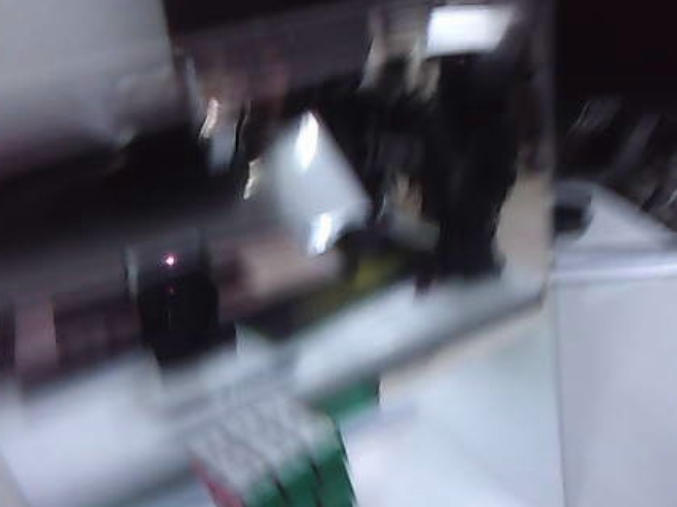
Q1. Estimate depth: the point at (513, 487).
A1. About 35.8 cm.

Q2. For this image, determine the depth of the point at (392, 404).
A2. That's 41.9 cm.

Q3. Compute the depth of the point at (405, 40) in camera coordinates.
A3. About 45.0 cm from the camera.

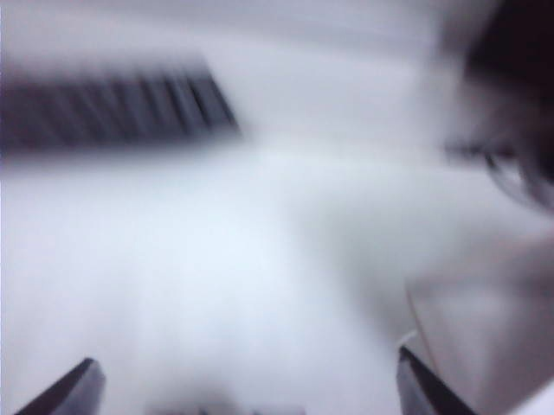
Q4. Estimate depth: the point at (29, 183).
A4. About 25.5 cm.

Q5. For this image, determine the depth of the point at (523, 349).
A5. That's 26.6 cm.

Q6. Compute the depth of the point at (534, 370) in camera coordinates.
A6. About 25.6 cm from the camera.

